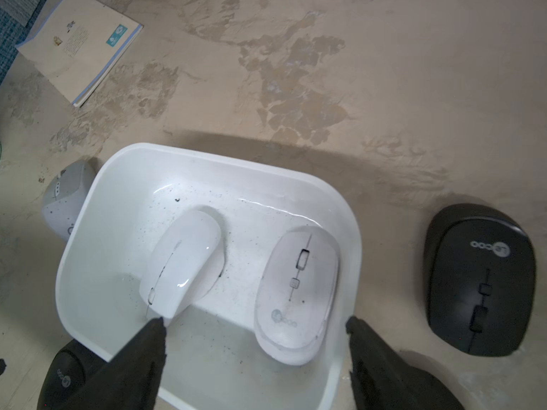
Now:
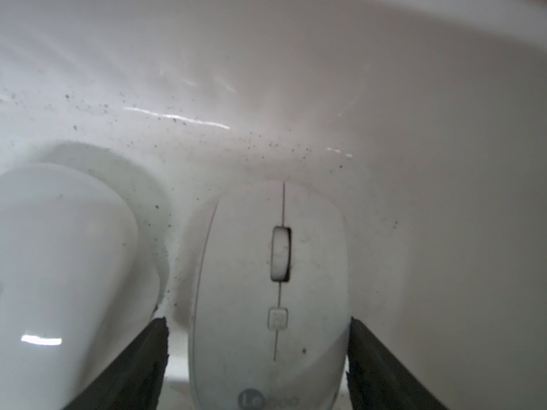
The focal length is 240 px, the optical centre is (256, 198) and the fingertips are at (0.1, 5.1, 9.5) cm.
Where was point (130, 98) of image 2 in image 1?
[229, 193]
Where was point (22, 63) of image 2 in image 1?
[200, 180]
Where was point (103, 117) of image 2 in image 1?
[219, 198]
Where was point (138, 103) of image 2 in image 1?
[231, 194]
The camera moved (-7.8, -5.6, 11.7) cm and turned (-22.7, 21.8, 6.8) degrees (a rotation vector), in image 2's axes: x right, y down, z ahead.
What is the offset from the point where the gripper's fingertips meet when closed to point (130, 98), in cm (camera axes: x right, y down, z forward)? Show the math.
Same point in image 1: (229, 193)
Lens distortion: small, but non-square pixels can throw off triangulation
Depth by eye ≈ 9.2 cm
Right of the camera ≈ -4.8 cm
Down from the camera ≈ -3.6 cm
Offset = (right, down, depth) - fingertips = (-4.8, -3.6, 9.2) - (0.1, 5.1, 9.5) = (-4.9, -8.7, -0.3) cm
Between the fingers? no
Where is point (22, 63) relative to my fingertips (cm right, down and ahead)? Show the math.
Same point in image 1: (200, 180)
Lens distortion: small, but non-square pixels can throw off triangulation
Depth by eye ≈ 8.7 cm
Right of the camera ≈ -8.6 cm
Down from the camera ≈ -4.6 cm
Offset = (right, down, depth) - fingertips = (-8.6, -4.6, 8.7) - (0.1, 5.1, 9.5) = (-8.7, -9.7, -0.8) cm
Between the fingers? no
